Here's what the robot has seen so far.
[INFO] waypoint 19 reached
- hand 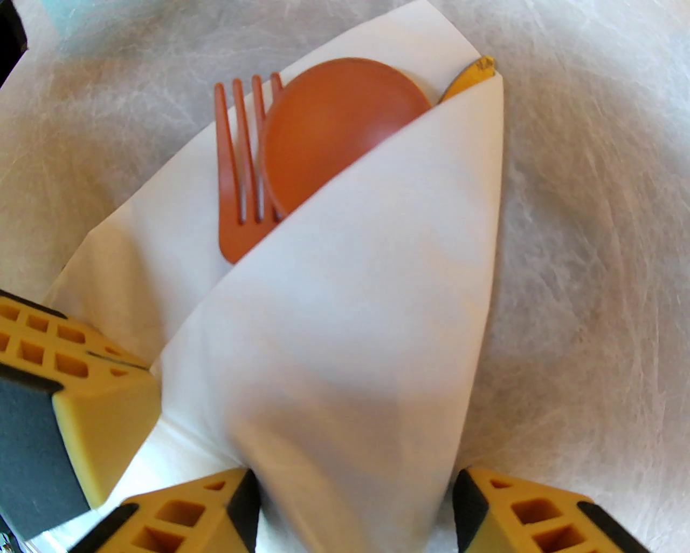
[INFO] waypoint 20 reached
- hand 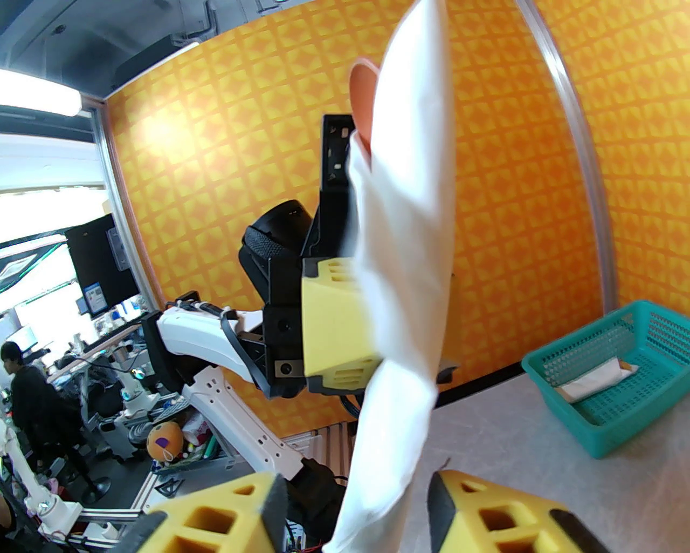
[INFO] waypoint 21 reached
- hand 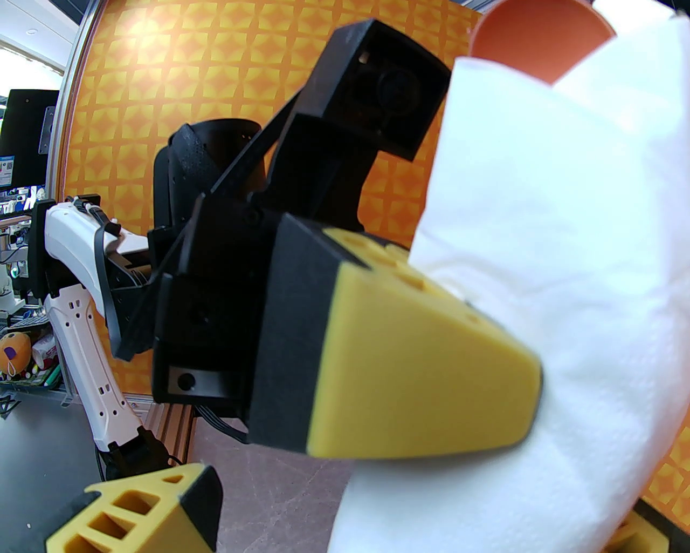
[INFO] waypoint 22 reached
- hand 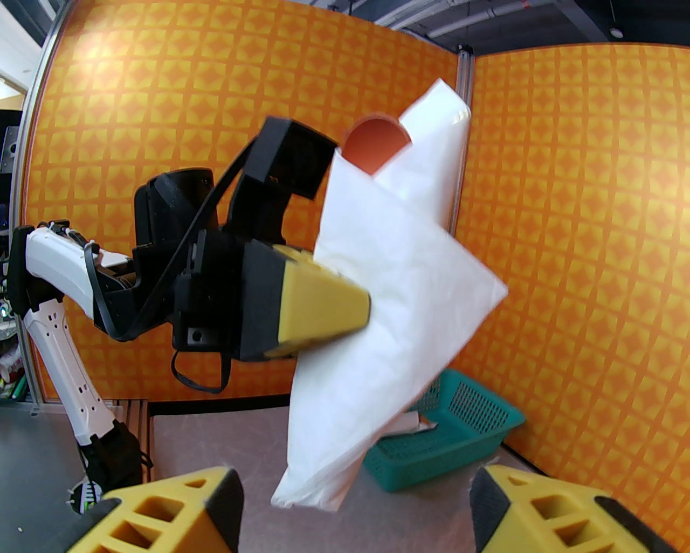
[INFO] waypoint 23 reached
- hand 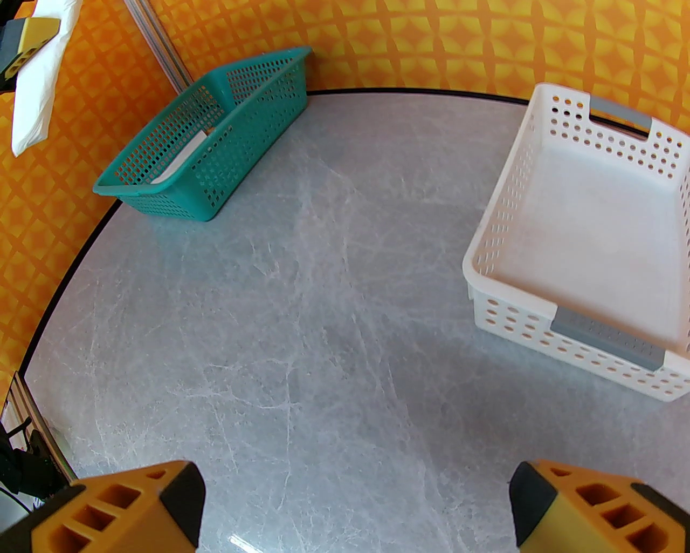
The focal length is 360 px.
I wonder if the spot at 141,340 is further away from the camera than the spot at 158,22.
no
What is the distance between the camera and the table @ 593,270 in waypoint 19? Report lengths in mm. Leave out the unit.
86
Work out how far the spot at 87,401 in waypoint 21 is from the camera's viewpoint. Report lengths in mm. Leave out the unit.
315
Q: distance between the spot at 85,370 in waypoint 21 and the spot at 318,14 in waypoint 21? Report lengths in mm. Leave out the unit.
694
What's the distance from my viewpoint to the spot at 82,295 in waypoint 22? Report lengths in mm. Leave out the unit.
274
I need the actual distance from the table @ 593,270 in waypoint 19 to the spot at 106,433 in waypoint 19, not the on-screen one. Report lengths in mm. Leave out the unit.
133
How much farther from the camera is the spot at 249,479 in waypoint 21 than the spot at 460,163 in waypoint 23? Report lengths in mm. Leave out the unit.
130
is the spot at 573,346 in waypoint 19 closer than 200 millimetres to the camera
yes
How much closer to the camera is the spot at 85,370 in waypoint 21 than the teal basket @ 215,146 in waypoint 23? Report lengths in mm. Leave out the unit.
75
